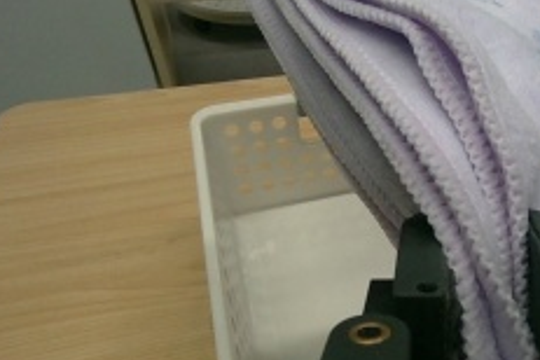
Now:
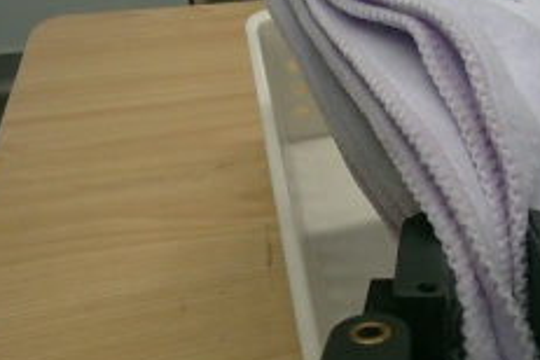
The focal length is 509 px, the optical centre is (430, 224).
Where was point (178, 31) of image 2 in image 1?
[135, 114]
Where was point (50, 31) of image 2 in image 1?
[14, 118]
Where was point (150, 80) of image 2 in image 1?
[108, 162]
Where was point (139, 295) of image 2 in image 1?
out of view
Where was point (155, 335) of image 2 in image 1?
out of view
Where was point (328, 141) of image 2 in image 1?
[269, 212]
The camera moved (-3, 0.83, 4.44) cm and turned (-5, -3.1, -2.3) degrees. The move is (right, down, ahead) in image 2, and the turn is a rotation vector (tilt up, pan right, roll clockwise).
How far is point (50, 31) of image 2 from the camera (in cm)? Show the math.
Same point in image 1: (14, 118)
Lens distortion: too large to triangulate
Depth ≈ 38.7 cm
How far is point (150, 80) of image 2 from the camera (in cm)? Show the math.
Same point in image 1: (108, 162)
Lens distortion: small
Corrected for the turn = (108, 162) rotated by (5, 3.1, 2.3) degrees = (144, 107)
Shift in y = 107 − 80 = 27 px
Pixels from centre = 107 − 224 = -117 px
Depth = (focal length × move down − pixels from centre × move ahead) ÷ shift = (509 × 0.83 − (-117) × 4.44) ÷ 27 = (422.47 − (-519.48)) ÷ 27 = 941.95 ÷ 27 = 34.9 cm
